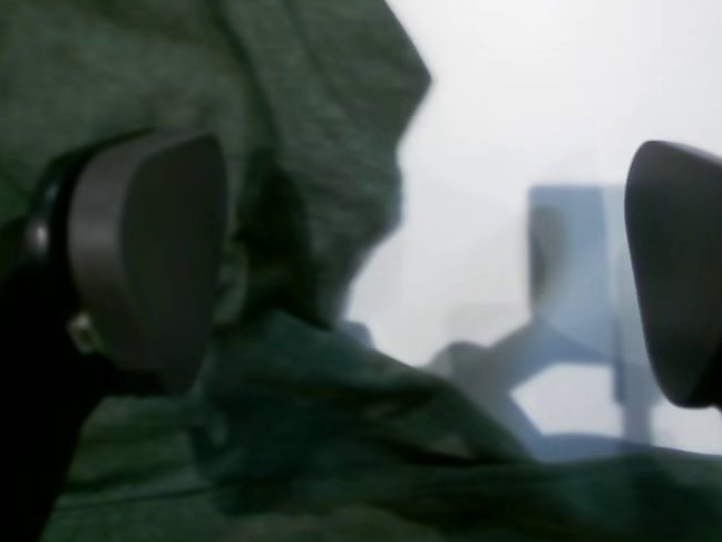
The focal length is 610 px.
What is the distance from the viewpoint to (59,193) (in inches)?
2.83

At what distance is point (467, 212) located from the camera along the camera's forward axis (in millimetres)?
135

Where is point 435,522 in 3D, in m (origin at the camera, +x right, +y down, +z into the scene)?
(0.016, 0.054, 0.134)

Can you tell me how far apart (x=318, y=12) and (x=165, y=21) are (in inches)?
1.22

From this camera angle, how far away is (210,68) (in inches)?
4.87

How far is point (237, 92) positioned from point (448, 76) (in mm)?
44

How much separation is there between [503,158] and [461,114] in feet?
0.043

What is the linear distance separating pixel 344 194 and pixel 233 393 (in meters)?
0.048

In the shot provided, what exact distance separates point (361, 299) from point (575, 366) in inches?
2.03

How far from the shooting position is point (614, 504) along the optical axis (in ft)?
0.402

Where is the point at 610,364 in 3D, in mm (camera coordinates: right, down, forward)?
(57, 21, 135)

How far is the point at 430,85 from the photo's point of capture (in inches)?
5.11

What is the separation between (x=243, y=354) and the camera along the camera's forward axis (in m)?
0.132

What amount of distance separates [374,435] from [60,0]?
113 millimetres

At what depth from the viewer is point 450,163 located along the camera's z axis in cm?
13.3

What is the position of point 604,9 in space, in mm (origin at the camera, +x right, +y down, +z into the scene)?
(49, -52, 115)

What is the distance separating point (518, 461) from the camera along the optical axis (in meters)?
0.131

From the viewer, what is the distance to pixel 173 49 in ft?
0.412
